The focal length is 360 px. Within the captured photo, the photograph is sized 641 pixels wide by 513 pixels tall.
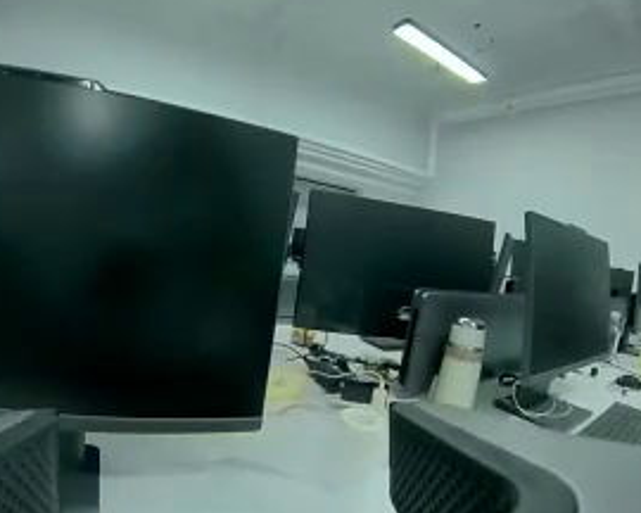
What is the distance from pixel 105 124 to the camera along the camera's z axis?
0.267 m

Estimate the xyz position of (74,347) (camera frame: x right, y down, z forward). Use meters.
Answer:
(-0.210, 0.084, 0.263)

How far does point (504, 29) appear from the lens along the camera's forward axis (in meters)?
3.215

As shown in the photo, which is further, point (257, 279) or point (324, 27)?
point (324, 27)

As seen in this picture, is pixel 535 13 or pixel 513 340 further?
pixel 535 13

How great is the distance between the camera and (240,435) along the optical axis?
53.2 centimetres

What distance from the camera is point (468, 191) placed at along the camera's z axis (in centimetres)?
440.2

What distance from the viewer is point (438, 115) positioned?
15.413ft

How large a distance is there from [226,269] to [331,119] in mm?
3901

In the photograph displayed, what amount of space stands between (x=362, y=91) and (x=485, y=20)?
158.5cm

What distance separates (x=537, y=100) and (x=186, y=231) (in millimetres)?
4422

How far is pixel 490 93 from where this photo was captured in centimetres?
416.1

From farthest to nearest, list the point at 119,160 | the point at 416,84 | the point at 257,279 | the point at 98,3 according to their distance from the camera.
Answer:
the point at 416,84 > the point at 98,3 > the point at 257,279 > the point at 119,160

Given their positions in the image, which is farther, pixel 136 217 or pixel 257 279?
pixel 257 279

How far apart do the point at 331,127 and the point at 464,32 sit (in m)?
1.759

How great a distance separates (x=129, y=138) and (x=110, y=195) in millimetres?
55

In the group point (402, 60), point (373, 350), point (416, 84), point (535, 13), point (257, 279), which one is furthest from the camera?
point (416, 84)

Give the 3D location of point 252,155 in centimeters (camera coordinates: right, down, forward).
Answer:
(-6.6, -10.1, 34.4)

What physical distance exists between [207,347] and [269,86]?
3.664 m

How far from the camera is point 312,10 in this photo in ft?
10.209

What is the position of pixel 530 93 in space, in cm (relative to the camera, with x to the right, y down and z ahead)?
(242.0, -176.0, 366.5)

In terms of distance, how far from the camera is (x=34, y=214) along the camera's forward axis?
0.239 m

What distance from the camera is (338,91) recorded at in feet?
12.912
